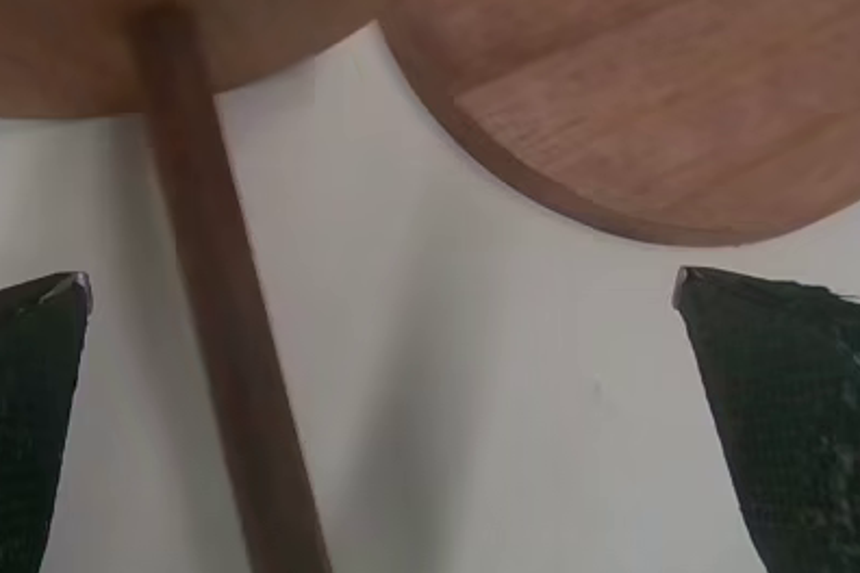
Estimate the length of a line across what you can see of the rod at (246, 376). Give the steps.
True span: about 1.1 cm
Endpoints: (209, 386), (281, 368)
Apparent span = sqrt((281 - 209)^2 + (386 - 368)^2) = 74 px
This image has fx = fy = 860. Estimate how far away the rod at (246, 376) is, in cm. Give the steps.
Depth = focal length * true span / apparent span = 860 * 1.1 / 74 = 12.8 cm
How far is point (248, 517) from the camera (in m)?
0.125
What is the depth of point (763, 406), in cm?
8.4
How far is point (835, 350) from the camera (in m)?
0.072
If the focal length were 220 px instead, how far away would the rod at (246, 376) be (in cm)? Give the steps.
Depth = focal length * true span / apparent span = 220 * 1.1 / 74 = 3.3 cm
